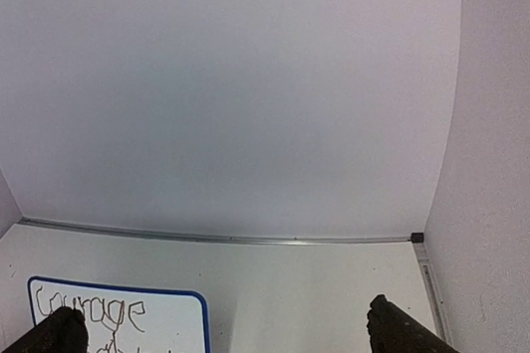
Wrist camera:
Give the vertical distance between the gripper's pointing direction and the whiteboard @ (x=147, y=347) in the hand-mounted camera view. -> Estimate: 338 mm down.
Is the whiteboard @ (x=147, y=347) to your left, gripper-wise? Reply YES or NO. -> YES
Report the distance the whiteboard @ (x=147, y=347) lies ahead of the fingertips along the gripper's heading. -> Close to 199 mm.
